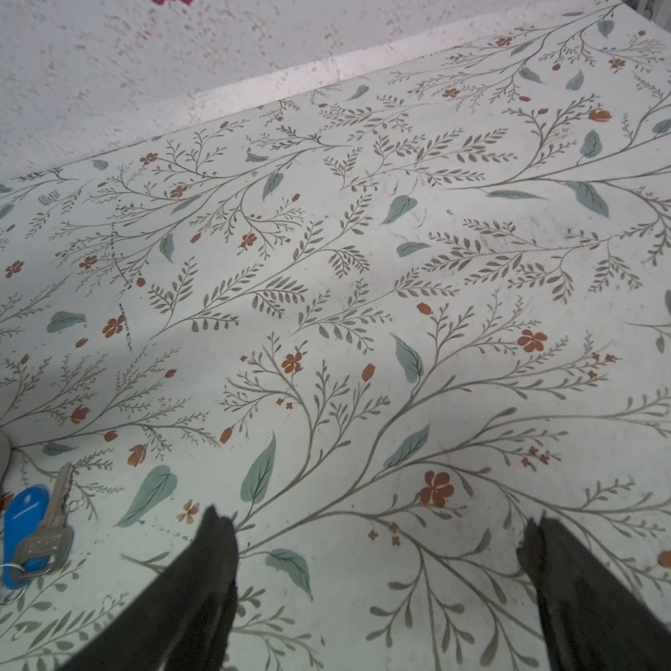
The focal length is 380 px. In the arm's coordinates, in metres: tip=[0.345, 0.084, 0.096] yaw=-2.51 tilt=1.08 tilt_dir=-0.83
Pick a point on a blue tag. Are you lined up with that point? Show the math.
Blue tag: pixel (24, 513)
Where the gripper would land if lowered straight down: (423, 566)
Offset right in the picture ≈ -0.214 m
Offset up in the picture ≈ 0.028 m
Picture right, in the arm's axes = (cos(yaw), sin(yaw)) = (cos(-2.51), sin(-2.51)) = (-0.807, -0.590)
Picture up, in the arm's axes = (-sin(yaw), cos(yaw)) = (0.590, -0.807)
Move = offset right × picture right + offset up × picture up = -0.214 × (-0.807, -0.590) + 0.028 × (0.590, -0.807) = (0.189, 0.104) m
Goal = tip + move = (0.345, 0.084) + (0.189, 0.104) = (0.534, 0.188) m
Distance to move = √(0.189² + 0.104²) = 0.216 m
Lined up (within 0.02 m)? 0.216 ≥ 0.02, so no
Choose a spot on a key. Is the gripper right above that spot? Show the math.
Key: pixel (47, 543)
Where the gripper would land if lowered straight down: (423, 566)
Offset right in the picture ≈ -0.190 m
Offset up in the picture ≈ 0.014 m
Picture right, in the arm's axes = (cos(yaw), sin(yaw)) = (cos(-2.51), sin(-2.51)) = (-0.807, -0.590)
Picture up, in the arm's axes = (-sin(yaw), cos(yaw)) = (0.590, -0.807)
Move = offset right × picture right + offset up × picture up = -0.190 × (-0.807, -0.590) + 0.014 × (0.590, -0.807) = (0.162, 0.101) m
Goal = tip + move = (0.345, 0.084) + (0.162, 0.101) = (0.507, 0.185) m
Distance to move = √(0.162² + 0.101²) = 0.191 m
Lined up (within 0.02 m)? 0.191 ≥ 0.02, so no
